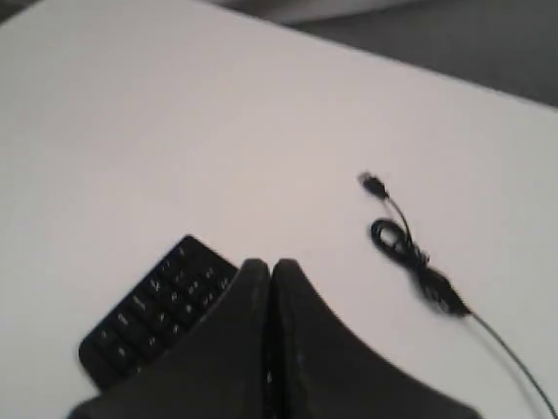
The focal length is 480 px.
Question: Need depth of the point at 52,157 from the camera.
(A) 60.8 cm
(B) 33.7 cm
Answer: (A) 60.8 cm

